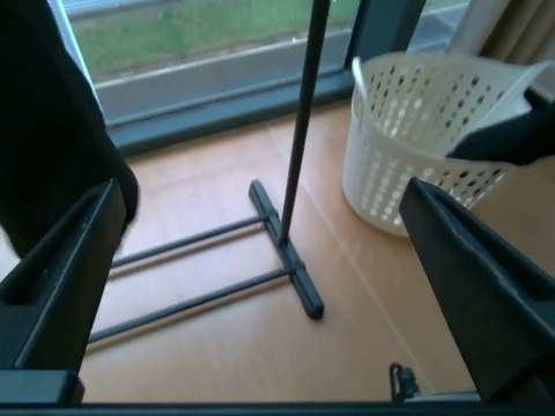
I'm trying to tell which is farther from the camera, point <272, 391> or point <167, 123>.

point <167, 123>

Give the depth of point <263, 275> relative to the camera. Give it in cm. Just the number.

89.3

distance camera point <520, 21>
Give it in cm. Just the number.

96.6

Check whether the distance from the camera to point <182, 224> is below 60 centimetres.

no

